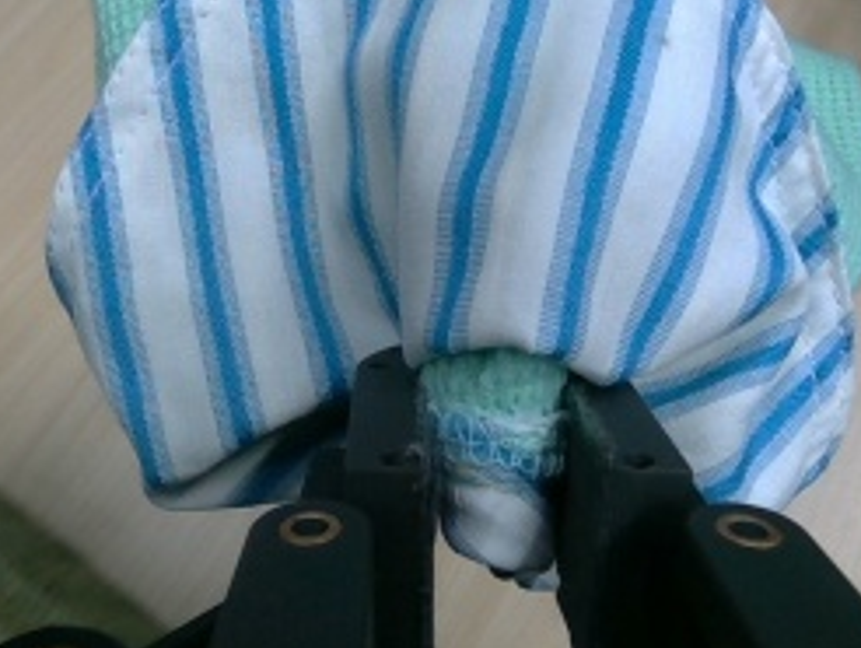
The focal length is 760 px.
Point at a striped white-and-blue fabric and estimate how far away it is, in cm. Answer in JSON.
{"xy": [446, 145], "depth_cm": 8.5}
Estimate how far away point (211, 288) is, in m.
0.10
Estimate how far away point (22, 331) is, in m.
0.31
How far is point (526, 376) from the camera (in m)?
0.09
